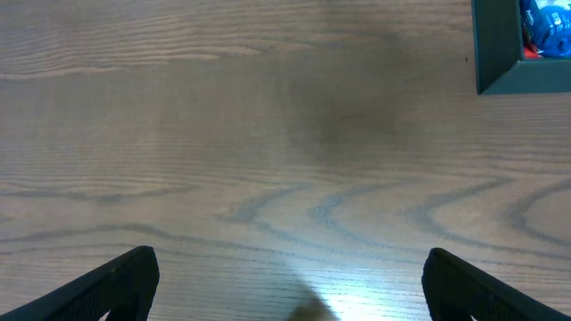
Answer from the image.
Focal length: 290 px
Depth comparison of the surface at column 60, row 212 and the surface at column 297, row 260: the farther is the surface at column 60, row 212.
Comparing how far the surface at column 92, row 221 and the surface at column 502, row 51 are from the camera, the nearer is the surface at column 502, row 51.
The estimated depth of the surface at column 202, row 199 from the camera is 37.2 cm.
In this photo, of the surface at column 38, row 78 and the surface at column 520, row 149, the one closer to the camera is the surface at column 520, row 149.
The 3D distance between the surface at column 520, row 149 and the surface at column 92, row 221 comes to 54.0 cm.
